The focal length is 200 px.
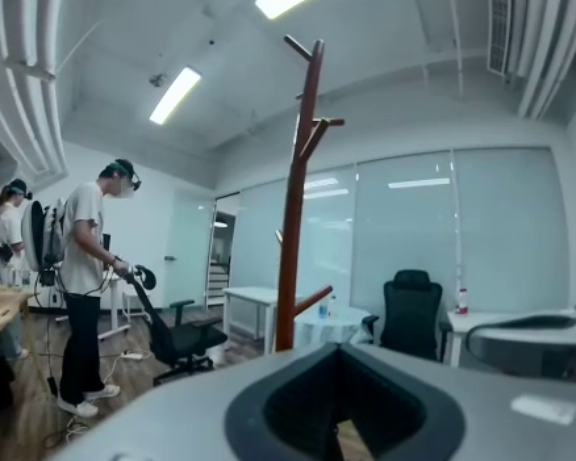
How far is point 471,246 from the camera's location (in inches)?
53.72

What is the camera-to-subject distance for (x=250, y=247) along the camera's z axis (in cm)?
327.5

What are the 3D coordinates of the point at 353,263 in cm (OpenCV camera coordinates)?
(72.1, 36.7, 211.0)

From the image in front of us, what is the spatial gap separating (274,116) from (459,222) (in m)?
3.22

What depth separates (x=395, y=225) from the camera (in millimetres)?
1891

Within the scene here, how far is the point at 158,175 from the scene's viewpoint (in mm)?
3518

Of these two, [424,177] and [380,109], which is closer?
[424,177]

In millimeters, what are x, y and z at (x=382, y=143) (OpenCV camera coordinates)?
(1101, -1093, 2157)

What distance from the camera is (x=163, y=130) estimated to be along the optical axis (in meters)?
3.51

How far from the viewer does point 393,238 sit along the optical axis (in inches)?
73.74

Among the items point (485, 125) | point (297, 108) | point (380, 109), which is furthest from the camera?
point (297, 108)

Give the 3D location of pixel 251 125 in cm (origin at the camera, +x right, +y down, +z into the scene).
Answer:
(-70.2, -189.8, 348.5)

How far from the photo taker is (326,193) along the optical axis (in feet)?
8.28

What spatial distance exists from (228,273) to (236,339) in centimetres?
173.3

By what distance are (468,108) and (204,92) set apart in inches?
140.68

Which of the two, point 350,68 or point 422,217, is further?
point 350,68

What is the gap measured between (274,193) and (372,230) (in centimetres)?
170.1

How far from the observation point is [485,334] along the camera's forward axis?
90mm

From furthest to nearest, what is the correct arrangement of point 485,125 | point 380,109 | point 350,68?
point 380,109 > point 350,68 > point 485,125

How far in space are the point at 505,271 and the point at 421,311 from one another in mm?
932

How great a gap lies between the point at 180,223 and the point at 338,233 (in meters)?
3.13

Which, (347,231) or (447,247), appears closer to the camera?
(447,247)

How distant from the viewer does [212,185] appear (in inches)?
174.75
